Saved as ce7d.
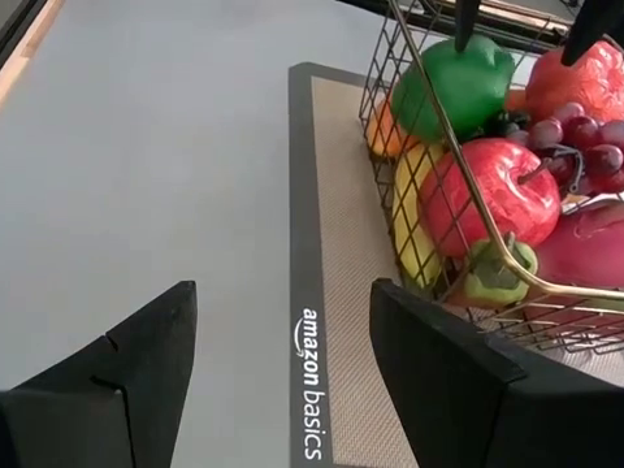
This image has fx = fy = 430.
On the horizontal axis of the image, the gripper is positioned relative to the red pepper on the left.
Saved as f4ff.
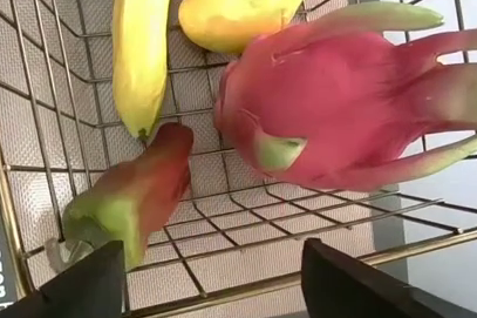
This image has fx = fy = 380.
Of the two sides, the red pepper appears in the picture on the left.
